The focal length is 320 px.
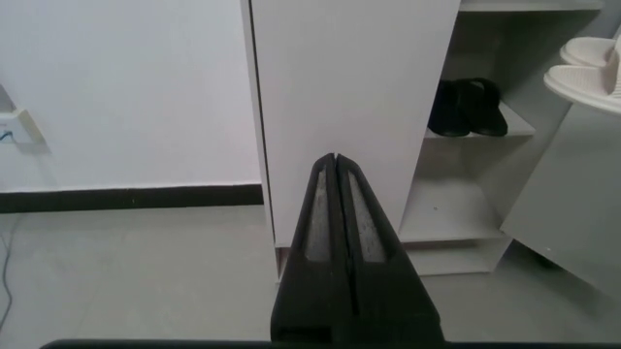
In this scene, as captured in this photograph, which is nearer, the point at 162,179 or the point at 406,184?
the point at 406,184

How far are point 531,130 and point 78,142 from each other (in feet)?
3.248

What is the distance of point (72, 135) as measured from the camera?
0.759m

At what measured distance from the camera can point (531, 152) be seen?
601mm

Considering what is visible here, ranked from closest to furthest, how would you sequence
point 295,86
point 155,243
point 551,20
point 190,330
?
1. point 295,86
2. point 551,20
3. point 190,330
4. point 155,243

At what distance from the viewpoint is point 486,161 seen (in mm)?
741

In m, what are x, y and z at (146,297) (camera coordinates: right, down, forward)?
(-0.374, 0.270, 0.723)

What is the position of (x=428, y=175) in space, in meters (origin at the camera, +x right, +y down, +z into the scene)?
(0.295, -0.006, 0.809)

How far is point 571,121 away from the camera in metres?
0.495

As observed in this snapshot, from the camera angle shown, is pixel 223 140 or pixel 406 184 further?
pixel 223 140

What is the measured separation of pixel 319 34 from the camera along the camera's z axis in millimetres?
383

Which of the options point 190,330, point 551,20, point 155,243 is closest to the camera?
point 551,20

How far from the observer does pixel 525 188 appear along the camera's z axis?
594 mm

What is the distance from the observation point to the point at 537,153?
0.583 meters

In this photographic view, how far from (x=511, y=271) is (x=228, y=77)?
81.1 cm

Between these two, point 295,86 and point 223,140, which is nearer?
point 295,86

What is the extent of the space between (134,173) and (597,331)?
1.138m

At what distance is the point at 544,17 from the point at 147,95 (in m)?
0.793

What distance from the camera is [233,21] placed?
625 millimetres

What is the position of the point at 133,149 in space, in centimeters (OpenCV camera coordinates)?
(-44.3, -7.1, 79.5)

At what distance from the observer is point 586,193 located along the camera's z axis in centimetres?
52.7

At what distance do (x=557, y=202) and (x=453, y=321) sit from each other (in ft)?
1.056

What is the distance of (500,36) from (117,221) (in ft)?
3.399
